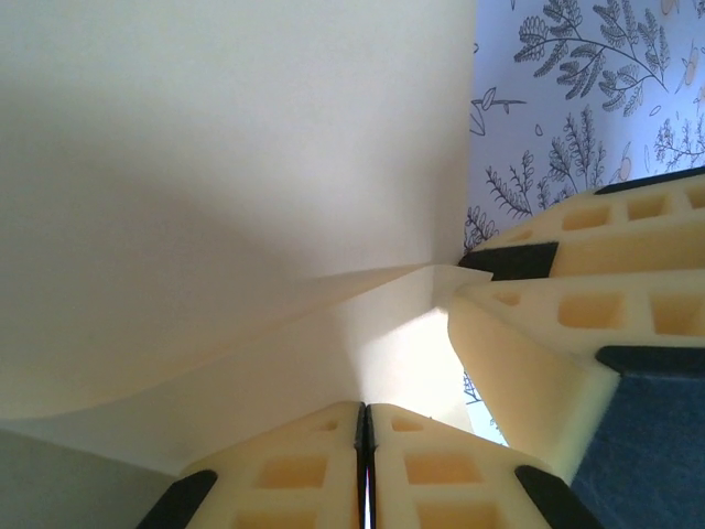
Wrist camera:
(1) Point (384, 445) closer than point (74, 62)?
Options: No | Yes
Solution: No
(2) So how far away from us is the paper at pixel (221, 165) in this picture?
Options: 0.134 meters | 0.061 meters
Solution: 0.061 meters
(3) How far is point (94, 432) from where the picture was taken?
Options: 0.183 meters | 0.102 meters | 0.328 meters | 0.057 meters
Solution: 0.057 meters
(4) What's the straight distance from point (384, 445) over to the paper at pixel (221, 165)?
Options: 0.228 meters | 0.107 meters | 0.051 meters
Solution: 0.051 meters
(5) Point (687, 322) — depth?
Options: 0.097 meters | 0.067 meters
Solution: 0.067 meters
(6) Which sits further from the lens, point (109, 494) or point (476, 190)?
Options: point (109, 494) | point (476, 190)
Solution: point (476, 190)
(7) Point (687, 322) from point (74, 62), distance?
Options: 0.092 meters | 0.178 meters | 0.345 meters
Solution: 0.092 meters
(8) Estimate how far point (426, 314) lies from point (109, 494) in the physical scene.
Options: 0.069 meters | 0.020 meters | 0.037 meters
Solution: 0.069 meters
